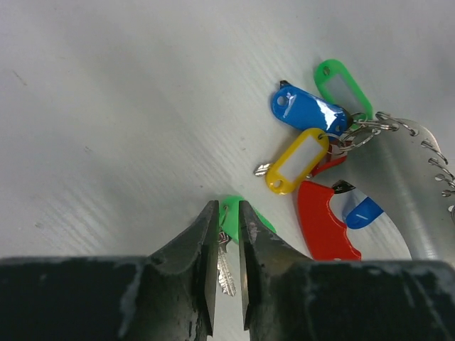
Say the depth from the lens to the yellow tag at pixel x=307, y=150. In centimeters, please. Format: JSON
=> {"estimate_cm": 17.1}
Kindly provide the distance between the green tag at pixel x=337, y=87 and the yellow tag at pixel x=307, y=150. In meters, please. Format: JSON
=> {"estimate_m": 0.047}
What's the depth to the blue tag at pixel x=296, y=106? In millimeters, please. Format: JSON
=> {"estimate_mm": 170}
